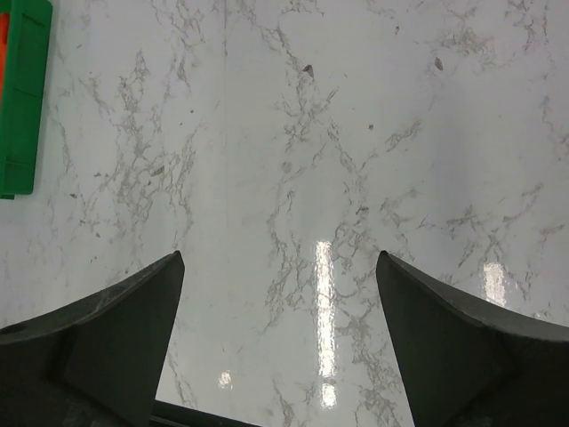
(1) The spot at (453, 264) — depth? (Unit: centimeters) Leave out the unit.
Solution: 29.9
(2) What is the true 3D distance from the spot at (453, 264) to the spot at (80, 261)? (Unit: centimeters) Leave out the unit.
Solution: 51.4
(3) Can you tell me whether the spot at (80, 261) or the spot at (434, 362) is closer to the camera?
Solution: spot at (434, 362)
(4) How far is the spot at (339, 220) from me, looking through this camera? (Unit: centimeters) Leave out the unit.
Solution: 34.8
